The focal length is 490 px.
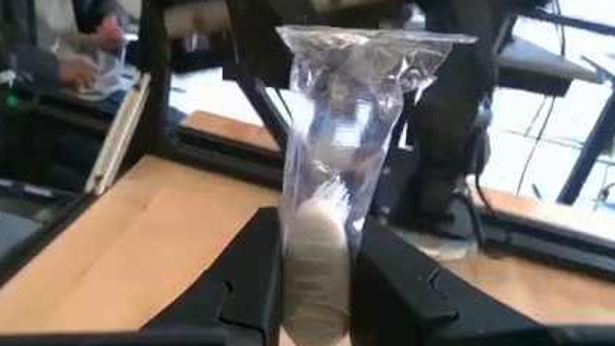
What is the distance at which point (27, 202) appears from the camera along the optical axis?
1.179 metres

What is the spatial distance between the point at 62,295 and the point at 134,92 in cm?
25.5

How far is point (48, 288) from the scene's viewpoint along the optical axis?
0.386 m

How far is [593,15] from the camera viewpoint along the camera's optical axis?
284.7 centimetres

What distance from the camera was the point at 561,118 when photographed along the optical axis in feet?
9.248

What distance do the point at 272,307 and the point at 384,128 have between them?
0.039 metres

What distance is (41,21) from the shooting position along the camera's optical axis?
42.56 inches

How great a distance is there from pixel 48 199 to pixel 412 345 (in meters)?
1.312

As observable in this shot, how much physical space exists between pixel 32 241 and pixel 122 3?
3.348 feet

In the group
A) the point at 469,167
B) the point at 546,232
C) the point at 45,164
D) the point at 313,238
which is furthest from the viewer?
the point at 45,164

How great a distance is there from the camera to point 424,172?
587 mm

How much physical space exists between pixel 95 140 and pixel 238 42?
0.486 m

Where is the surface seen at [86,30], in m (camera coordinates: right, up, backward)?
(-0.583, 0.374, -1.213)

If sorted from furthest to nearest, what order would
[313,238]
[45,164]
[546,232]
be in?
[45,164], [546,232], [313,238]

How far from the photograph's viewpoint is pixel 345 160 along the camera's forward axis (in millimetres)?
90

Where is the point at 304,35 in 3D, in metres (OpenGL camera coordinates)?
(-0.001, 0.025, -0.087)

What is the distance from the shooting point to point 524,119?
9.150 ft

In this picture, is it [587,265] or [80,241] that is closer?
[80,241]

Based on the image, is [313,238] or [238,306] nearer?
[238,306]

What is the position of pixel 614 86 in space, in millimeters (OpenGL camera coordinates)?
(1476, 423, -2437)

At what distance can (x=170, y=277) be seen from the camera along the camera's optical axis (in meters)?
0.432

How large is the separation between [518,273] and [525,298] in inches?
1.70

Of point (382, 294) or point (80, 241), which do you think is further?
point (80, 241)
